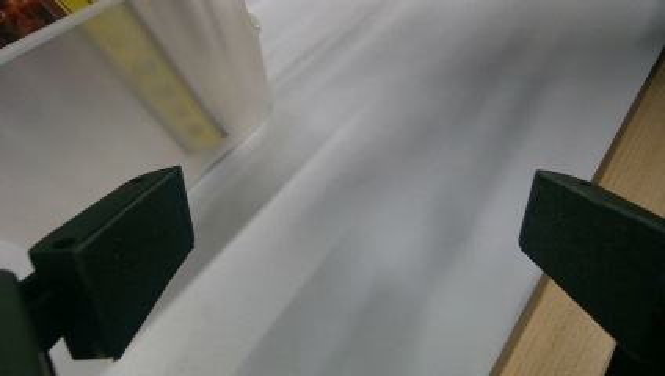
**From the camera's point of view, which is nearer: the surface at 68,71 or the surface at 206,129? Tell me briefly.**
The surface at 68,71 is closer.

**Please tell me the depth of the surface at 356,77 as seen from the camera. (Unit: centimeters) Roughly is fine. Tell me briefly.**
Close to 21 cm.

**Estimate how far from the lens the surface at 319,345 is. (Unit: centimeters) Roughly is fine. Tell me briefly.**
12 cm.

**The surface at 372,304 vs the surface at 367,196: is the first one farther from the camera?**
Nope

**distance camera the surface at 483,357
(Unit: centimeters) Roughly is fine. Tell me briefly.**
12 cm or so.

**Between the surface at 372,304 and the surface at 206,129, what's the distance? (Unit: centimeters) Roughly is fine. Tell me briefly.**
approx 11 cm

